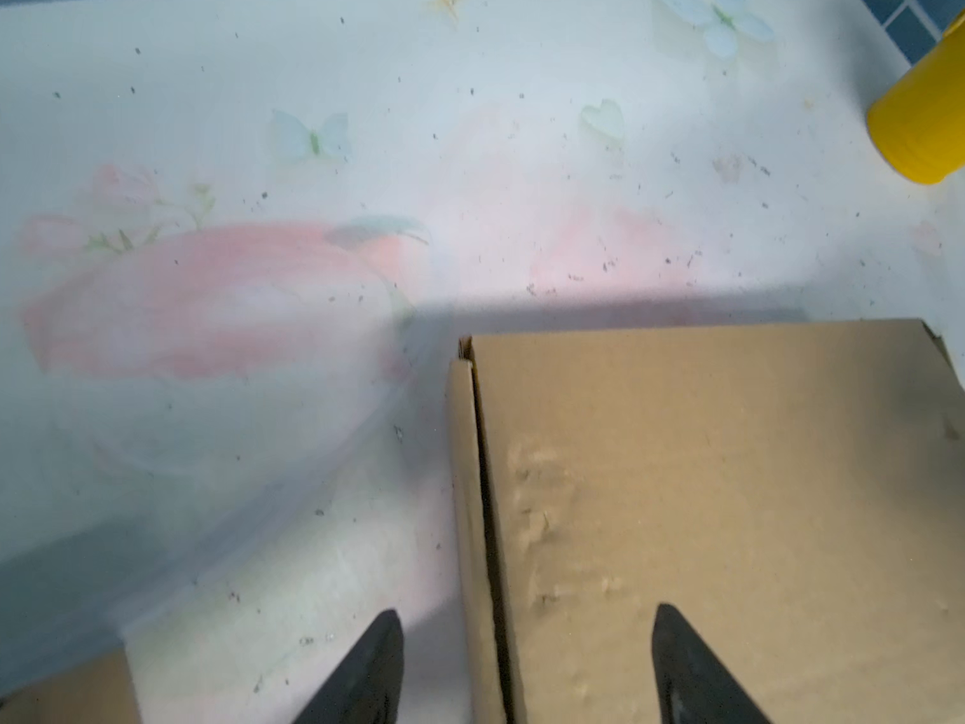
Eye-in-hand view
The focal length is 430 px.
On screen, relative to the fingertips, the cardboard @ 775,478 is higher.
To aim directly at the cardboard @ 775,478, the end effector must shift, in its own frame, down.
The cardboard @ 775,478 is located 0.14 m from the end effector's fingertips.
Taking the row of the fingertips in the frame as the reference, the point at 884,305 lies above it.
